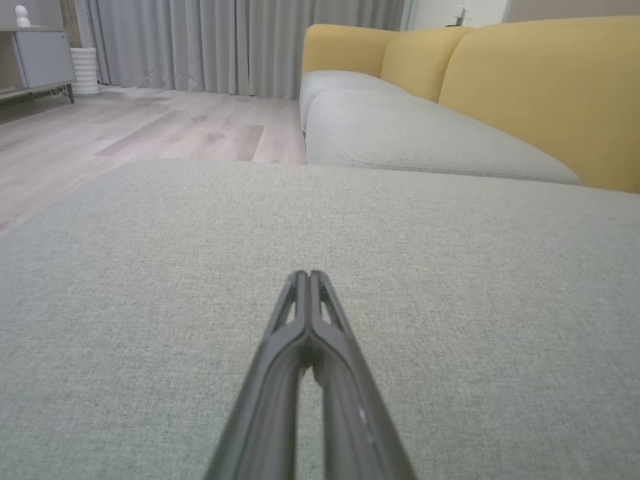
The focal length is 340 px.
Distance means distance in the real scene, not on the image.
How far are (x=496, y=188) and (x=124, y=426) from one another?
45.3 cm

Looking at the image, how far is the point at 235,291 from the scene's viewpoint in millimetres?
216

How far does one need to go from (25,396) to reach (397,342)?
0.195 metres

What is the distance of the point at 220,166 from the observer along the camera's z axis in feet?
1.456

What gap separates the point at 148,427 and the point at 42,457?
1.71 inches

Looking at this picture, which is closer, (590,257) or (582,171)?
(590,257)

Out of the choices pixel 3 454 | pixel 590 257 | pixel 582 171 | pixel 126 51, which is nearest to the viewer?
pixel 3 454

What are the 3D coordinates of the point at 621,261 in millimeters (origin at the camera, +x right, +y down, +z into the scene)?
(266, 19, 294)

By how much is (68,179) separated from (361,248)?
1402 mm

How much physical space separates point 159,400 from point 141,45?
3.946m

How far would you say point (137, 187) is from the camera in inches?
14.17

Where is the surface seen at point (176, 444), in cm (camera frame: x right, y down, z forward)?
(-6.3, 9.0, 13.8)

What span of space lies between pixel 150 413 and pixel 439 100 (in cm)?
176.4

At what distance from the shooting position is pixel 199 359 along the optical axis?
6.79 inches

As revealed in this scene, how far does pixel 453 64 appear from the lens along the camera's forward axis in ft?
4.907

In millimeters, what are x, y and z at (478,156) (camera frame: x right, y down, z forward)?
(326, -172, 705)

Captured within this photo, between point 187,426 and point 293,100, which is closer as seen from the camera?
point 187,426

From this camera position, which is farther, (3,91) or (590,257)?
(3,91)

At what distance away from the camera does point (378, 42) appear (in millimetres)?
2540

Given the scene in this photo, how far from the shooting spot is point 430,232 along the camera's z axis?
0.303 meters

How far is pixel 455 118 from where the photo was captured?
3.339ft

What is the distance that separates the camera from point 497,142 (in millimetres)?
804

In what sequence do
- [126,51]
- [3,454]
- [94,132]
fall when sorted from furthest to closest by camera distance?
[126,51]
[94,132]
[3,454]
